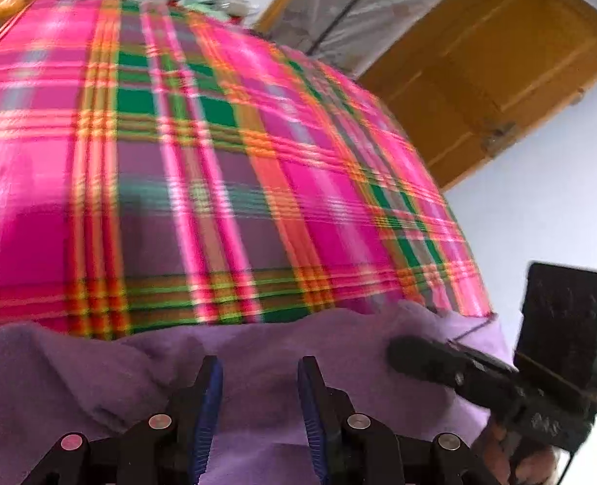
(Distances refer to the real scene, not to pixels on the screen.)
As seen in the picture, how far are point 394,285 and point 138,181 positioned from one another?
0.763ft

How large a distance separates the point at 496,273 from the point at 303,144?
1276 millimetres

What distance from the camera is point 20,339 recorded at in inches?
2.96

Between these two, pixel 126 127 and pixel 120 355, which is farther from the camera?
pixel 126 127

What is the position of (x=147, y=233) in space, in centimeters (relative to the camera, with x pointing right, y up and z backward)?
(-8.3, 0.7, -15.3)

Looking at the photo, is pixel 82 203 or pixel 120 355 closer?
pixel 120 355

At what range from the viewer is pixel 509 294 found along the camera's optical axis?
3.632ft

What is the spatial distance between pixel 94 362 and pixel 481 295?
0.546m

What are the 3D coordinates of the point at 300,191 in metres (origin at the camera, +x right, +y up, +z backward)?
(0.003, 0.044, -0.256)

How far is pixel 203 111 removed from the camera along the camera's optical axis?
0.238m

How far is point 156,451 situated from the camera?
0.054 metres

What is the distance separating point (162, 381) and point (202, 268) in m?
0.071

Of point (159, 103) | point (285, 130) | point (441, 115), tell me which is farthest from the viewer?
point (441, 115)

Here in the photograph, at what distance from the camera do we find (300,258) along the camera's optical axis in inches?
8.46

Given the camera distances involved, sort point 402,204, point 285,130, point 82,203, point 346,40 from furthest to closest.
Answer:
1. point 346,40
2. point 402,204
3. point 285,130
4. point 82,203

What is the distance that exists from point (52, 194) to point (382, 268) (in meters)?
0.268

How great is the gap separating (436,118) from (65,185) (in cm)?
149.4

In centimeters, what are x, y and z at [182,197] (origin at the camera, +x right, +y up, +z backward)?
(-7.2, 3.0, -18.0)

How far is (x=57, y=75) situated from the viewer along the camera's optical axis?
6.39 inches

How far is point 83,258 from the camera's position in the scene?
0.123 meters

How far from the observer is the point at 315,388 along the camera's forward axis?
9.1 cm

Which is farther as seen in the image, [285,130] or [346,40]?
[346,40]

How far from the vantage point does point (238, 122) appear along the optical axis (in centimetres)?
25.7
